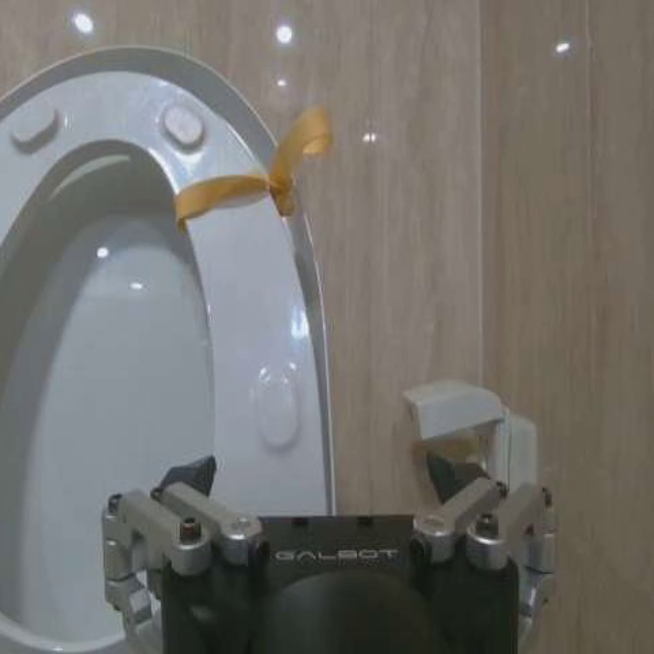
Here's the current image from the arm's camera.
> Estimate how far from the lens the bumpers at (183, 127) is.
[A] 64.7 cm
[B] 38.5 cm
[B] 38.5 cm
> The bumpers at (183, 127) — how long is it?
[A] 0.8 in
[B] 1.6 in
[B] 1.6 in
